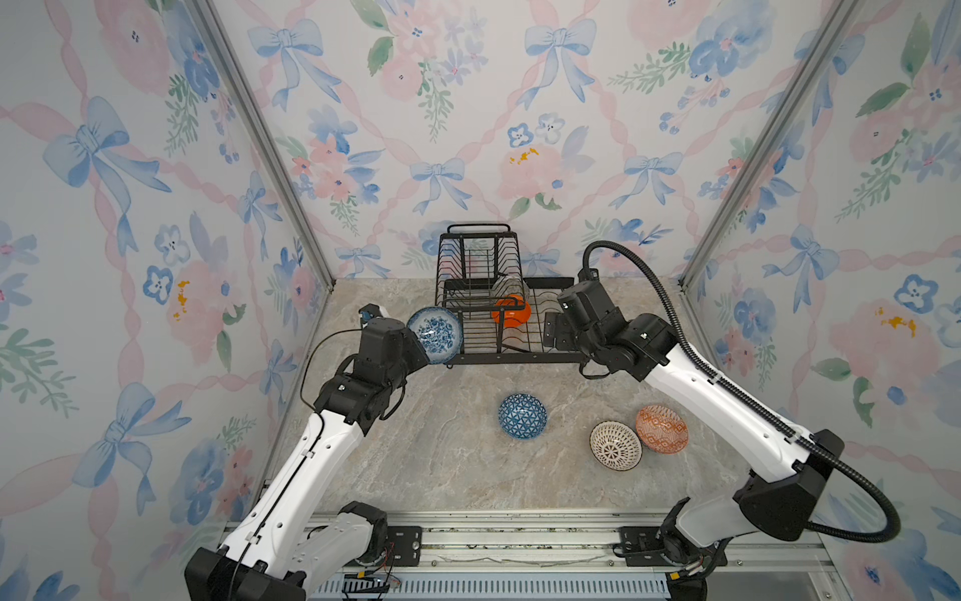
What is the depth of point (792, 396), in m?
0.834
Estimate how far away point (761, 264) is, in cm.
92.8
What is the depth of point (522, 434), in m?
0.893
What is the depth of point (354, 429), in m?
0.491
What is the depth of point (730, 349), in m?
1.052
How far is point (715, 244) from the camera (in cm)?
109.7
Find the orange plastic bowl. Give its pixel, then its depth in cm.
(513, 318), 109.0 cm
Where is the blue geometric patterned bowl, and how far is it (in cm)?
(523, 416), 92.2 cm
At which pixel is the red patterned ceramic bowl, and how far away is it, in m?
(660, 429), 0.902 m
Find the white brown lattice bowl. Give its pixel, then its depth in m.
(617, 446), 0.872 m
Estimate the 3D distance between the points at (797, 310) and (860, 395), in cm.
21.5
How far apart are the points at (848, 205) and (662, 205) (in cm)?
40.4
